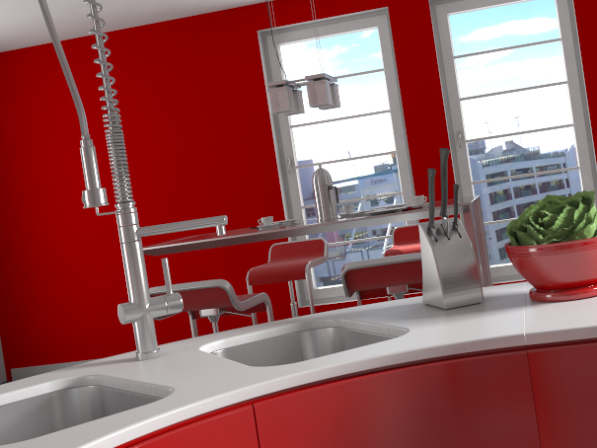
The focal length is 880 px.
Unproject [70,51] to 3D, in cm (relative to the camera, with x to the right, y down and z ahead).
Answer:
(-177, -134, 695)

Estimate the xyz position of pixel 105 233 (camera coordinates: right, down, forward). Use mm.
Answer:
(-1504, 71, 6988)

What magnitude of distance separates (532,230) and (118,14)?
5145mm

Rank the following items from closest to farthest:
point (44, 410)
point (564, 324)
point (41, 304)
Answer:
point (564, 324)
point (44, 410)
point (41, 304)

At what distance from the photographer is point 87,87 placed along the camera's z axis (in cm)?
694

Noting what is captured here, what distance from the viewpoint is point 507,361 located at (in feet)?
4.67

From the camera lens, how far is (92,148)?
5.39ft

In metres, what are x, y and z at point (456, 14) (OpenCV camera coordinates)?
(1.15, -1.53, 6.29)

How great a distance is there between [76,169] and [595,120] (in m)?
3.96

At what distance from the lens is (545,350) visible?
4.62 ft

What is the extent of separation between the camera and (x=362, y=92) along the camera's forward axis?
21.4ft

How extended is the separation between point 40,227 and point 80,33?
1.57m

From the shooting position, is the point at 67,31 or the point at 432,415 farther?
the point at 67,31

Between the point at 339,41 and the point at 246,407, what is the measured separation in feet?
17.8

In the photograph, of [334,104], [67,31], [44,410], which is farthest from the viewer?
[67,31]

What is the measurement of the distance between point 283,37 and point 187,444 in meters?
5.60

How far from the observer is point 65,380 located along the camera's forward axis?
1.70 m

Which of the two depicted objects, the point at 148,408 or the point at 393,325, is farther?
the point at 393,325

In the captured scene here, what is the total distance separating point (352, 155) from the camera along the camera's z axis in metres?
6.56

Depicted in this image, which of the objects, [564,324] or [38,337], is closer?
[564,324]

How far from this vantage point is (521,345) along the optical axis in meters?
1.43

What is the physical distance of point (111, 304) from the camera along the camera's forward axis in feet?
23.0

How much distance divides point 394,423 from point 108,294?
583cm
